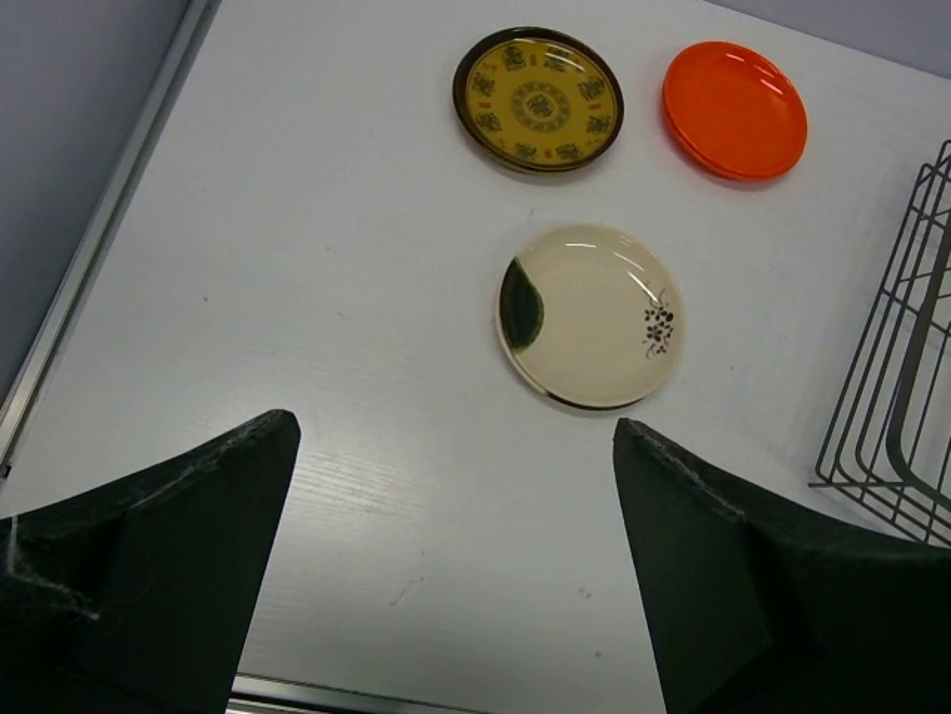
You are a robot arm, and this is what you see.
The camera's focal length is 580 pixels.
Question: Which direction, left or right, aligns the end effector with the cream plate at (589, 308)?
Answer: right

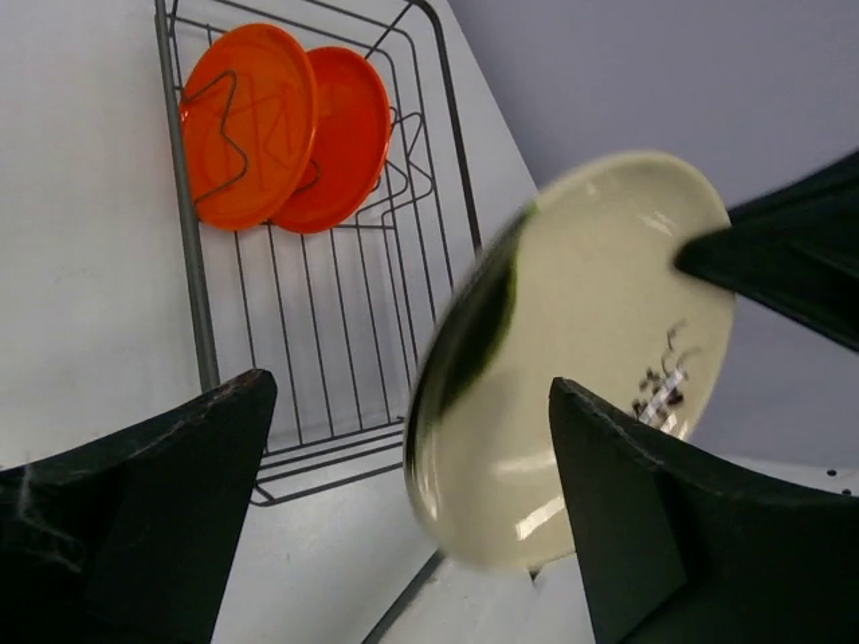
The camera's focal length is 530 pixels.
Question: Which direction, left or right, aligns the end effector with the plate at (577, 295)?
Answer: right

